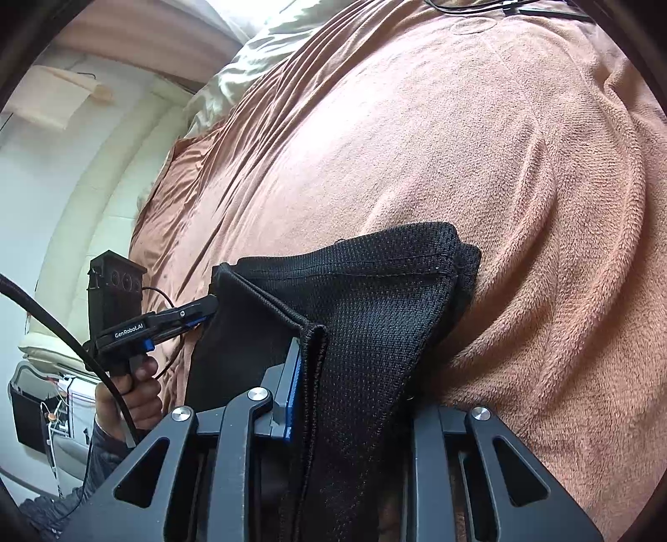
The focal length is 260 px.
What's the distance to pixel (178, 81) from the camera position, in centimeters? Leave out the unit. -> 100.3
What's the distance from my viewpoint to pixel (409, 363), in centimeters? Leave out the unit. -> 8.1
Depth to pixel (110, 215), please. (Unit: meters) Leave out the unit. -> 0.942
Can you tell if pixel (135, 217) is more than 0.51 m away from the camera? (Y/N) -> Y
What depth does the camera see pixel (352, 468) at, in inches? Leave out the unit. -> 3.1
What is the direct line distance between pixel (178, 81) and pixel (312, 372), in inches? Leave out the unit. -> 67.7
